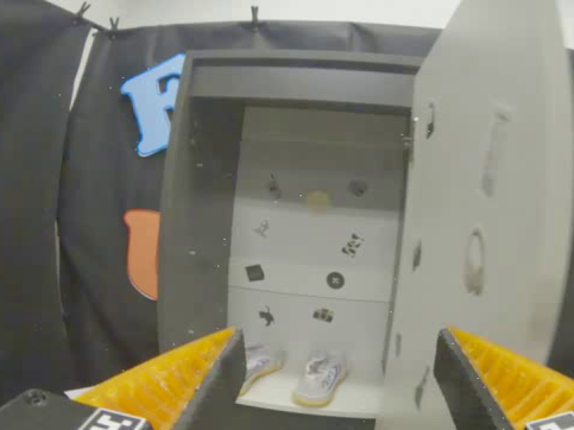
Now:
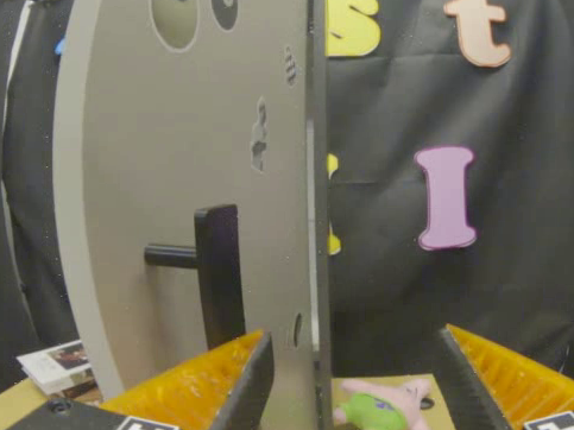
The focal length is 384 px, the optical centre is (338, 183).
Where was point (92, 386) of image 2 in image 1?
hidden
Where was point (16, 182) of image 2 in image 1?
[66, 215]
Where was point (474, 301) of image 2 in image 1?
hidden
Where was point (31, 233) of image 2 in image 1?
[78, 268]
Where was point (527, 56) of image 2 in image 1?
out of view
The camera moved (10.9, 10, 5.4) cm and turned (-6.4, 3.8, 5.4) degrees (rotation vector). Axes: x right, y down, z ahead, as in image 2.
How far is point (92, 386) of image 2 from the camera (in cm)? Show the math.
Match in image 1: hidden, so can't triangulate
Depth by eye ≈ 62.4 cm
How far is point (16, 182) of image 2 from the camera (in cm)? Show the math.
Match in image 1: (66, 215)
Lens distortion: too large to triangulate
Depth by eye ≈ 90.2 cm
